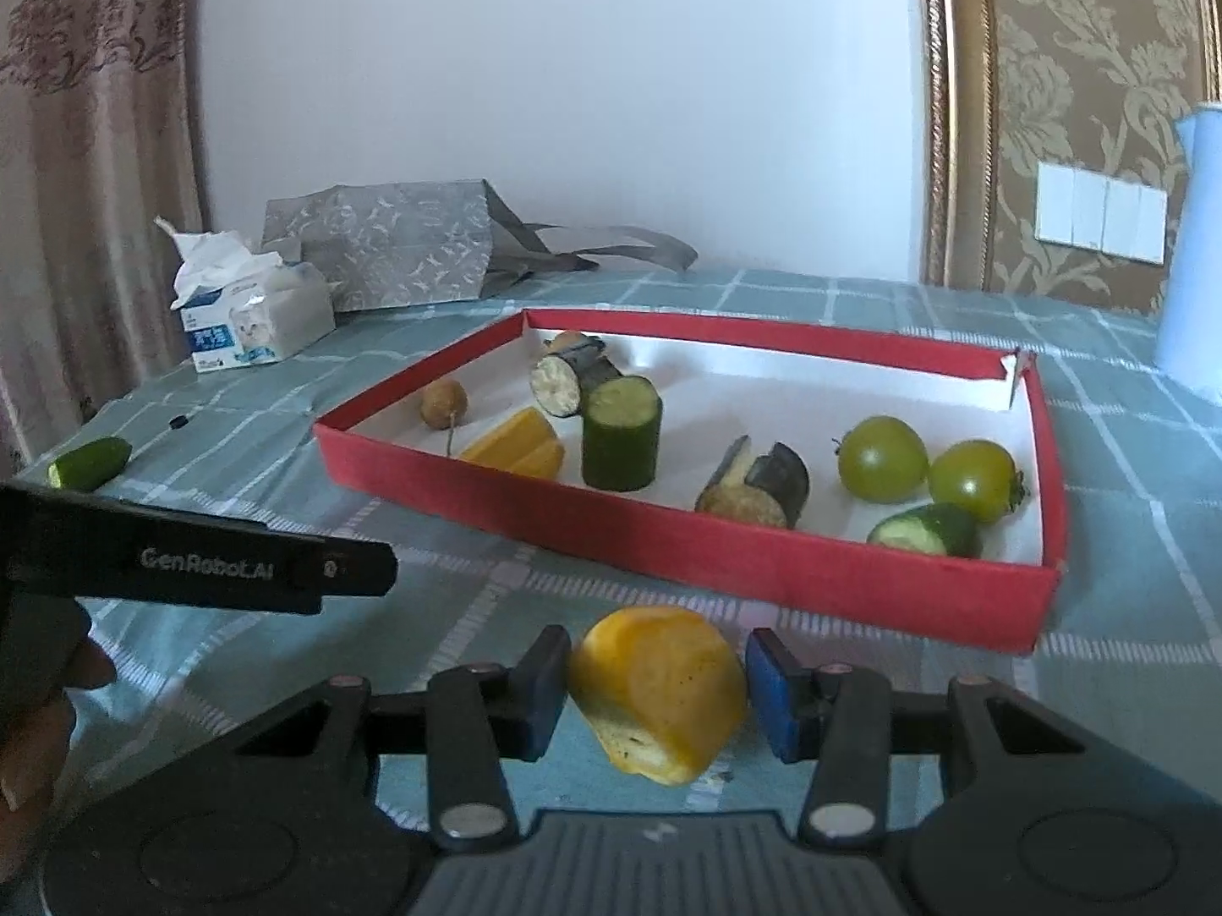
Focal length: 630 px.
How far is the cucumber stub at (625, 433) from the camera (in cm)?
25.4
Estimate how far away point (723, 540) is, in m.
0.190
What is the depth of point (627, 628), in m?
0.119
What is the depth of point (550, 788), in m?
0.149
